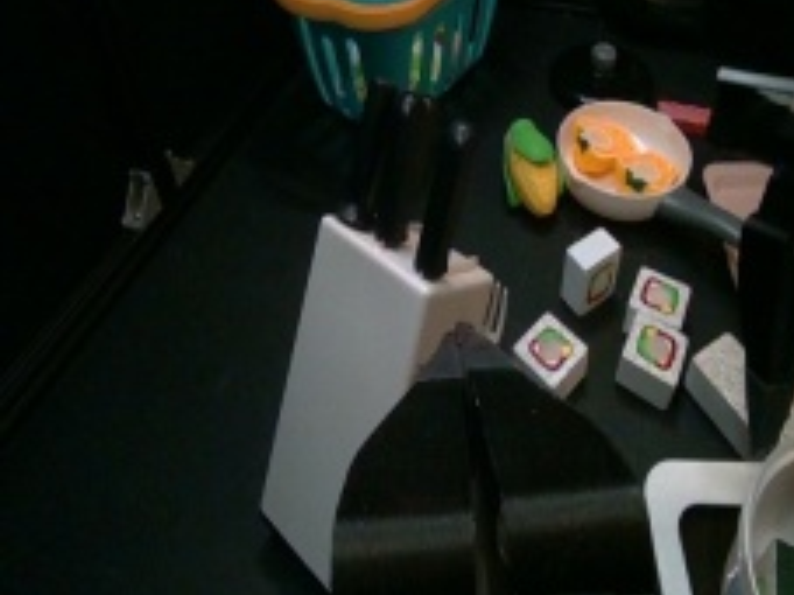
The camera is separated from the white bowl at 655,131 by 0.459 metres.
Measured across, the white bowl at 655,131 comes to 0.104 metres.
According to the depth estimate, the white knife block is 0.241 metres from the camera.
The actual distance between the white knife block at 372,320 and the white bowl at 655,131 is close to 0.318 metres.
